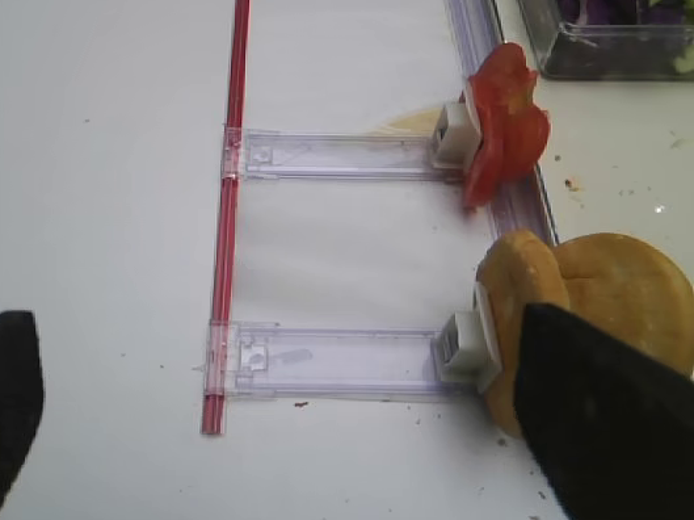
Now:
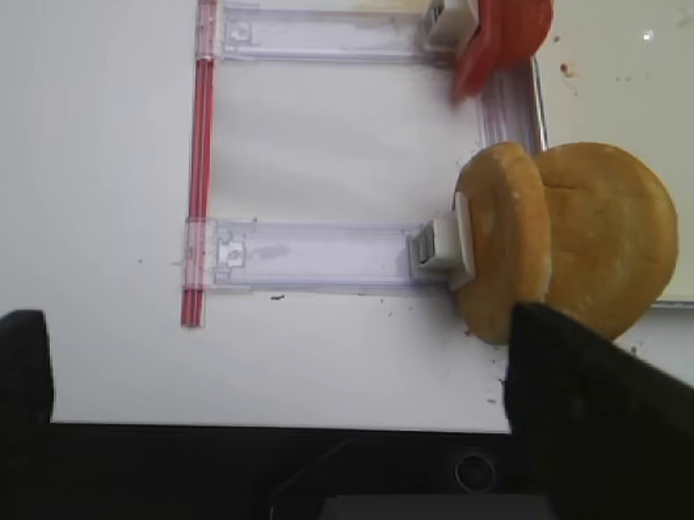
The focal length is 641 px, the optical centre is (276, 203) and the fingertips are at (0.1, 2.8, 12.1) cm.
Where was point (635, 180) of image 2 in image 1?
[648, 261]
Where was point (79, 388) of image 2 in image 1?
[89, 504]
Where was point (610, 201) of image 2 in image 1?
[627, 284]
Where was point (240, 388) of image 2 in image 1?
[262, 502]
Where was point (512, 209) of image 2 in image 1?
[529, 284]
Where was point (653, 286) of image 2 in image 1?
[681, 362]
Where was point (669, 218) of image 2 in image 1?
[686, 292]
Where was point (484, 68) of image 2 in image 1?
[490, 177]
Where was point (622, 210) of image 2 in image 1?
[639, 291]
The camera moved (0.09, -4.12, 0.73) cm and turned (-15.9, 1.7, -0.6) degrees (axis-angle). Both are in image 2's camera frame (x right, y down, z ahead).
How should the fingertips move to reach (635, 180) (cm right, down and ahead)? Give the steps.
Match in image 1: (648, 261)
Lens distortion: small
Corrected for the turn = (648, 261) rotated by (15.9, -1.7, 0.6) degrees = (628, 86)
Disparity in y = 86 - 180 = -94 px
Pixels from centre = 86 - 203 = -117 px
Depth = (focal length * move down - pixels from centre * move ahead) / disparity = (641 * (-4.12) - (-117) * 0.73) / (-94) = (-2640.92 - (-85.41)) / (-94) = -2555.51 / (-94) = 27.2 cm
Right of the camera: about 15.1 cm
Down from the camera: about -1.0 cm
Offset = (right, down, depth) - fingertips = (15.1, -1.0, 27.2) - (0.1, 2.8, 12.1) = (15.0, -3.8, 15.1) cm
Is that point where the fingertips would close? no
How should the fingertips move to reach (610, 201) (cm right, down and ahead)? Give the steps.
Match in image 1: (627, 284)
Lens distortion: small
Corrected for the turn = (627, 284) rotated by (15.9, -1.7, 0.6) degrees = (604, 109)
Disparity in y = 109 - 201 = -92 px
Pixels from centre = 109 - 203 = -94 px
Depth = (focal length * move down - pixels from centre * move ahead) / disparity = (641 * (-4.12) - (-94) * 0.73) / (-92) = (-2640.92 - (-68.62)) / (-92) = -2572.3 / (-92) = 28.0 cm
Right of the camera = (x - centre x) * depth / focal length = (610 - 276) * 28.0 / 641 = 14.6 cm
Down from the camera = (y - centre y) * depth / focal length = (201 - 203) * 28.0 / 641 = -0.1 cm
Offset = (right, down, depth) - fingertips = (14.6, -0.1, 28.0) - (0.1, 2.8, 12.1) = (14.5, -2.9, 15.9) cm
Is that point where the fingertips would close? no
